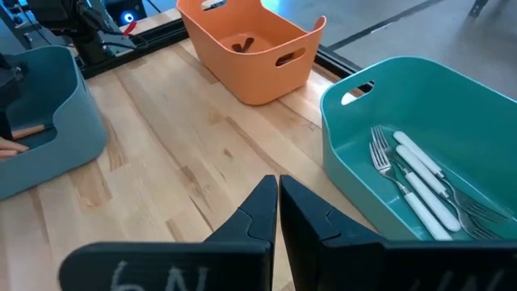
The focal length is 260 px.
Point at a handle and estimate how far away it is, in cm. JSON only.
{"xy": [402, 138], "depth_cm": 39.7}
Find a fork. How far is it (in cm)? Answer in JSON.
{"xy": [380, 158], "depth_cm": 38.1}
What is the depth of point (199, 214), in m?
0.350
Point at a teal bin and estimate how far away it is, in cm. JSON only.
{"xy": [426, 102], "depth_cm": 36.7}
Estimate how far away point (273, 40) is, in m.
0.583
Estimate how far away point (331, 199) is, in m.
0.354
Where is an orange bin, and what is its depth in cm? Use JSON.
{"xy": [261, 73], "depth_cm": 41.0}
